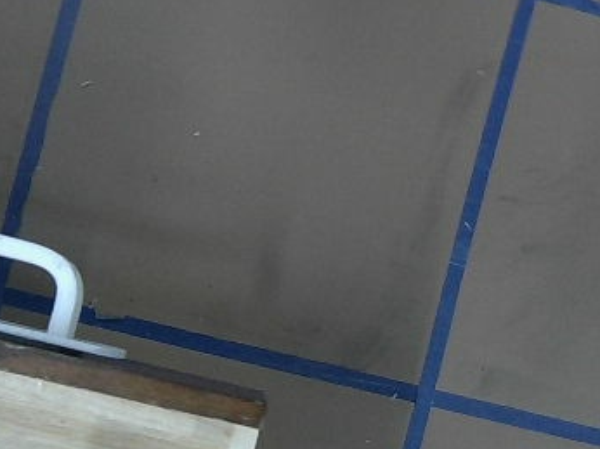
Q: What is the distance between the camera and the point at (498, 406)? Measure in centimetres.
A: About 45.2 centimetres.
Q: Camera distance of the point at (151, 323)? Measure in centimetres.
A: The point at (151, 323) sits about 44.7 centimetres away.
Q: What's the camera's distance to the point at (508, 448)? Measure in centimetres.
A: Estimated at 45.1 centimetres.
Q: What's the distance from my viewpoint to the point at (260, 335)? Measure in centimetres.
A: The point at (260, 335) sits about 44.9 centimetres away.
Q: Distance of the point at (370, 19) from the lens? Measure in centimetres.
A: The camera is 46.1 centimetres from the point at (370, 19).
